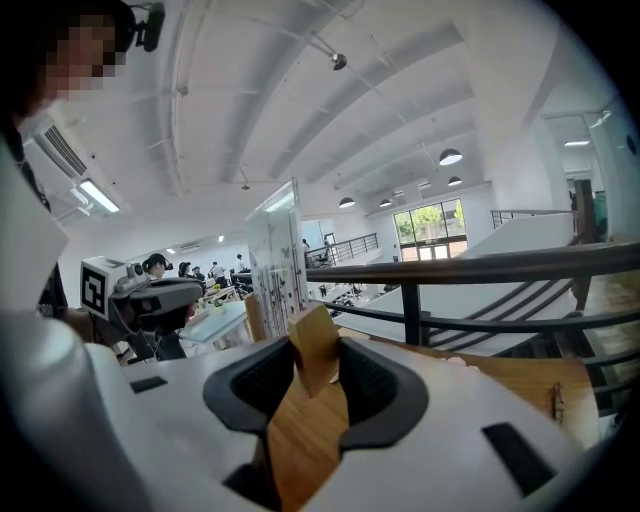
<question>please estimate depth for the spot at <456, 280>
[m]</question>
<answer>0.4 m</answer>
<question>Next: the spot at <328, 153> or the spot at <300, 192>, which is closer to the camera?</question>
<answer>the spot at <328, 153></answer>
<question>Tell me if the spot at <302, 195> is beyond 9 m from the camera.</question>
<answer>no</answer>
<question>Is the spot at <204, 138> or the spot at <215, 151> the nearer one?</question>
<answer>the spot at <204, 138></answer>
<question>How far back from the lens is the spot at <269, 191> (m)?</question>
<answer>4.4 m</answer>
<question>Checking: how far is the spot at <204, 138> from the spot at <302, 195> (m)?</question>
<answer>3.5 m</answer>
